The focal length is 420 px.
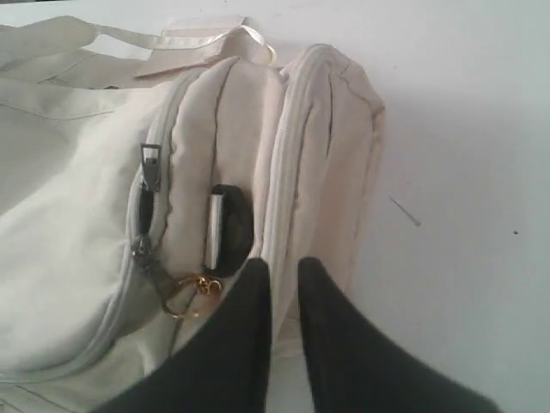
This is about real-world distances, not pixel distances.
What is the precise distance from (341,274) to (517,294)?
0.14 metres

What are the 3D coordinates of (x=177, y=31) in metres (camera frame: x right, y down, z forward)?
(-0.125, -0.200, 0.553)

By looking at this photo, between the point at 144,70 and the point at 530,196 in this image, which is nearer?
the point at 530,196

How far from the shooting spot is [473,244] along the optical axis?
35.9cm

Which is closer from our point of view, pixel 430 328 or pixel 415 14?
pixel 430 328

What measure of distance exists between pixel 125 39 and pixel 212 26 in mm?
115

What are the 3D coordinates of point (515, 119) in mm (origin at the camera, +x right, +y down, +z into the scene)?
(224, -62, 396)

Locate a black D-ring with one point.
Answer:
(230,227)

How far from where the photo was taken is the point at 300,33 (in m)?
0.51

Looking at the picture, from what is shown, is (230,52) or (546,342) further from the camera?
(230,52)

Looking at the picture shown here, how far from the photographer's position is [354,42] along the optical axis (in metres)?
0.48

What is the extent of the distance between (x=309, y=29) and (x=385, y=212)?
24.7 centimetres

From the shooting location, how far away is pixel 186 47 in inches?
20.77

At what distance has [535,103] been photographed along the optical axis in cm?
39.8

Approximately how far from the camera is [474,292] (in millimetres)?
344

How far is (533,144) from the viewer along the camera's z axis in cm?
38.2

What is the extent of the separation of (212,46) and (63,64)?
0.571ft

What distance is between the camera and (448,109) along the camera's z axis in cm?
41.7
